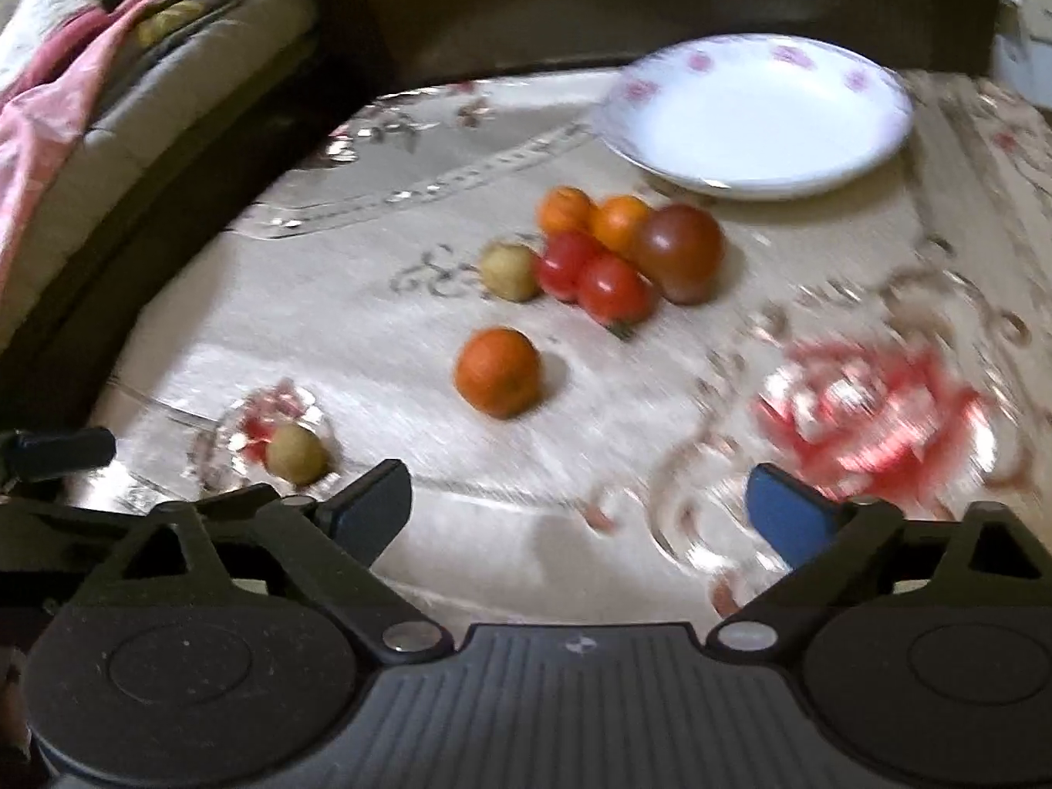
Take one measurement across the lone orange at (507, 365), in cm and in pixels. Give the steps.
Physical size ≈ 3.5 cm
Opposite edges: (472, 406), (530, 340)
Size in the image = √((530 − 472)² + (406 − 340)²) = 88 px
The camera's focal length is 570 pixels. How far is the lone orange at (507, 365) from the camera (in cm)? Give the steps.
Distance from the camera = focal length × physical size / size in the image = 570 × 3.5 / 88 = 22.7 cm
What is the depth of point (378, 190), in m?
0.373
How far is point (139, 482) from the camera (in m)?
0.235
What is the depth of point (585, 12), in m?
0.384
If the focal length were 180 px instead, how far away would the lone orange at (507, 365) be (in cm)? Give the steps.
Distance from the camera = focal length × physical size / size in the image = 180 × 3.5 / 88 = 7.2 cm
